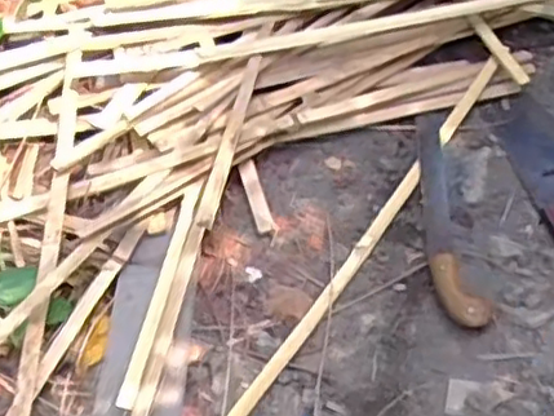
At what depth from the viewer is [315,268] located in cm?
95.9

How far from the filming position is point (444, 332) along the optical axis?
2.909ft

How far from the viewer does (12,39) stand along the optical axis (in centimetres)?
117.0

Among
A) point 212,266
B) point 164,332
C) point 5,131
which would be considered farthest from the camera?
point 5,131

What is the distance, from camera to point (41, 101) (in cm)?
109.6

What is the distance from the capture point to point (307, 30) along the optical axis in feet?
3.572

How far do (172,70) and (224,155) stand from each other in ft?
0.624

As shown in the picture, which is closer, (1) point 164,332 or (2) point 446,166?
(1) point 164,332

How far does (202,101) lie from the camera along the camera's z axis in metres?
1.015

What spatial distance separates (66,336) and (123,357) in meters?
0.067

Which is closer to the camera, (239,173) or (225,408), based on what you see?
(225,408)

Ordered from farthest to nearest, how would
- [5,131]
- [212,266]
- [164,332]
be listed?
[5,131]
[212,266]
[164,332]

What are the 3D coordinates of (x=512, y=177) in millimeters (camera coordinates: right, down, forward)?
(281, -37, 963)

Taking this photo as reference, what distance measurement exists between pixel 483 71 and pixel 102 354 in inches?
23.45

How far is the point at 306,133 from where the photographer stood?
103.2cm

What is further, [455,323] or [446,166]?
[446,166]

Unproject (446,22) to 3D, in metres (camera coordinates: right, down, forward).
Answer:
(0.227, -0.249, 1.068)

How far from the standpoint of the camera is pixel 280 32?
1087 mm

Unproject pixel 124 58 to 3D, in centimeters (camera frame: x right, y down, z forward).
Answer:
(-20.6, -20.2, 108.0)

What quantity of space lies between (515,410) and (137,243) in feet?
1.524

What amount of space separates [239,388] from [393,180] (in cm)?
31.9

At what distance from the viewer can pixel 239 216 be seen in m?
1.003

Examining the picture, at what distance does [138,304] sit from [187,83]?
0.988 ft
